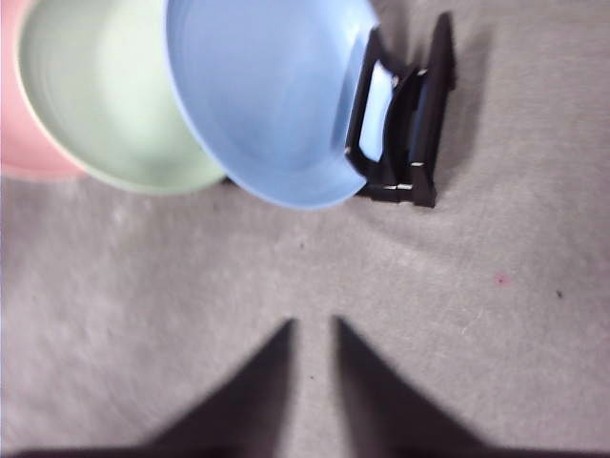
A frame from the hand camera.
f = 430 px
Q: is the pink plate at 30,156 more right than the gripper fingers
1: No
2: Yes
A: 1
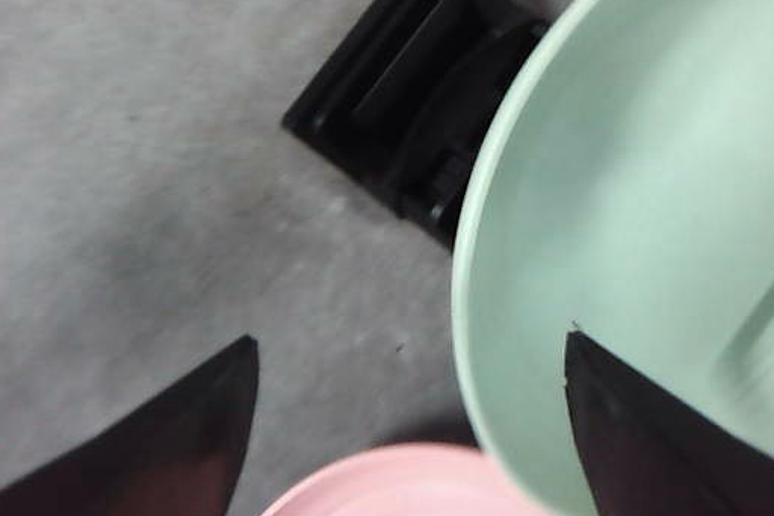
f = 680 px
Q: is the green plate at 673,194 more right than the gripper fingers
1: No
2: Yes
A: 2
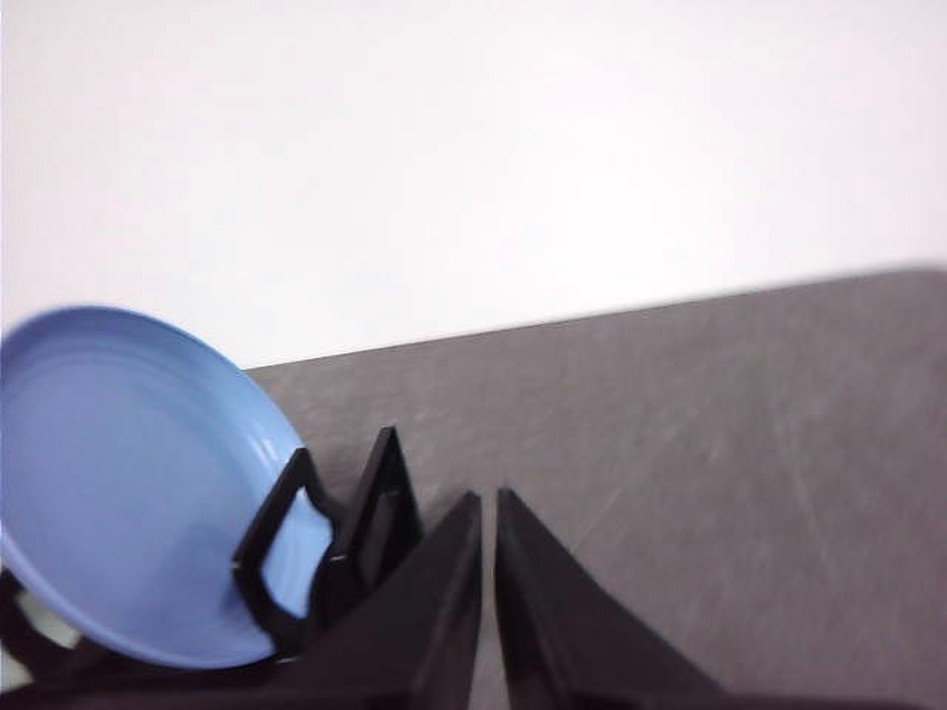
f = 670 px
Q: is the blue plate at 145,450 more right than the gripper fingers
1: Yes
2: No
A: 2
